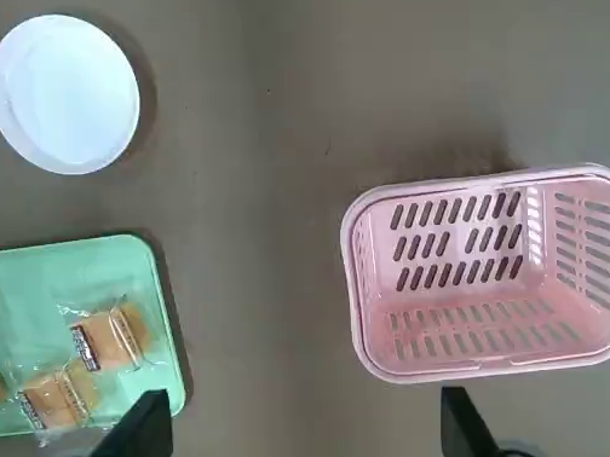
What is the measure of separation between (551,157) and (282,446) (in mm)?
529

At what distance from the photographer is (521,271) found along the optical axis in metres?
0.579

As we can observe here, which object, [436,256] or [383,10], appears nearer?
[383,10]

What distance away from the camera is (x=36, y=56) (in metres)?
0.582

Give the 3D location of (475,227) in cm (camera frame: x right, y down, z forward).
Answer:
(21.3, -0.1, 57.3)

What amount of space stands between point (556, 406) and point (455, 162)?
0.364 m

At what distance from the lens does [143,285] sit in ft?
2.086

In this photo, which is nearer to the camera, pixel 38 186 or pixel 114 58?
pixel 114 58

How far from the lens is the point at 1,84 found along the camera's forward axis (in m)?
0.587

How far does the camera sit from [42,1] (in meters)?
0.573

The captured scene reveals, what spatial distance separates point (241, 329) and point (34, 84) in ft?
1.311

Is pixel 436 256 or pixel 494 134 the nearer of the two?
pixel 494 134

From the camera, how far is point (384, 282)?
0.597 meters

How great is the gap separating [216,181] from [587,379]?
55.4 cm

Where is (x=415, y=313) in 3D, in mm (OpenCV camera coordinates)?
(138, 106, 577)

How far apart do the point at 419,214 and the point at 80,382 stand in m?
0.510

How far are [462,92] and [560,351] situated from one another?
307mm

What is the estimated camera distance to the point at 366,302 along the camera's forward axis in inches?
19.23

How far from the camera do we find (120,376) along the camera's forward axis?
671 mm

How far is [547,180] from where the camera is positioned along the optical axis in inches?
16.46

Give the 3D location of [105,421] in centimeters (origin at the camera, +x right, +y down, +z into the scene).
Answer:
(-28.4, 27.7, 68.8)
